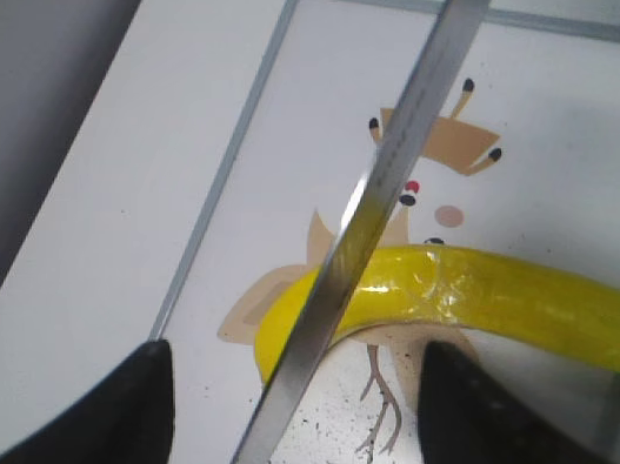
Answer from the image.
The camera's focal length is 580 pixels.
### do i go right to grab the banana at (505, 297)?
yes

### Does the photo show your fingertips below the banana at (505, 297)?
Yes.

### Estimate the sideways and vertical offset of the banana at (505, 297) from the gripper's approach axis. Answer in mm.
The in-plane displacement from the gripper axis to the banana at (505, 297) amounts to 87 millimetres right and 34 millimetres down.

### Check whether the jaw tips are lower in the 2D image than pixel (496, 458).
No.

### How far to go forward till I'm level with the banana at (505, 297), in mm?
For the fingertips to be even with the banana at (505, 297), the arm must advance 111 millimetres.

